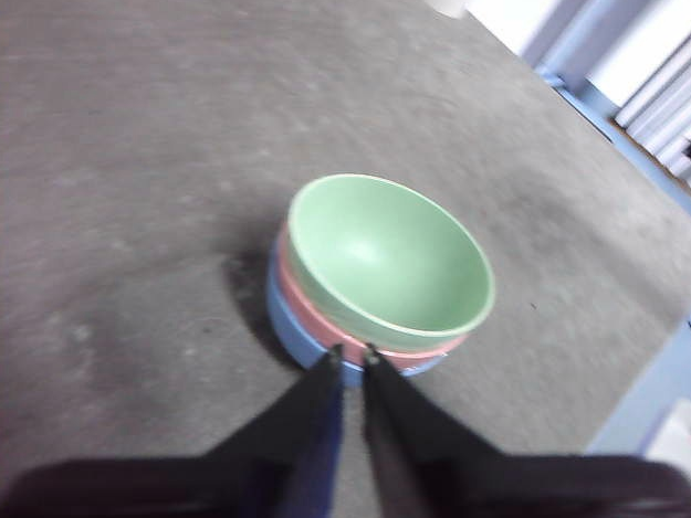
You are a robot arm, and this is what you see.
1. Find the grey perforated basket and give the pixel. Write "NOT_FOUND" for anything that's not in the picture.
NOT_FOUND
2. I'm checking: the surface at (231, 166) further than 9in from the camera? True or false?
True
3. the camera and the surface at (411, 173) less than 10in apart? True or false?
False
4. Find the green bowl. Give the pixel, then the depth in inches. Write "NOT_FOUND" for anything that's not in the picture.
(386, 253), 16.8in
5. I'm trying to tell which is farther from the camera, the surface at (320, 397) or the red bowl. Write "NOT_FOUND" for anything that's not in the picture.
The red bowl
